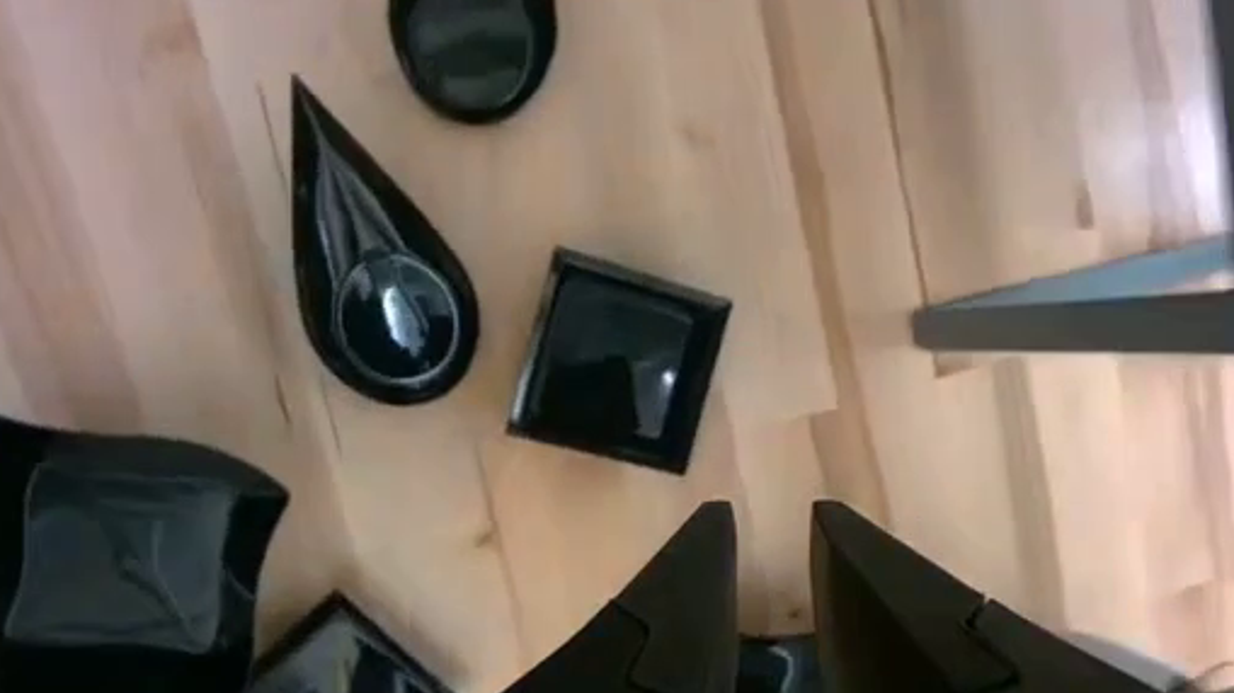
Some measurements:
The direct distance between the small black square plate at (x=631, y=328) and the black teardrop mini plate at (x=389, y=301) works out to 3.0 in.
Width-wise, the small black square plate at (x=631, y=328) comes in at 2.4 in.
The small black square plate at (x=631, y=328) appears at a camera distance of 10.5 in.
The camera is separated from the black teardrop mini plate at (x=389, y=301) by 9.5 in.
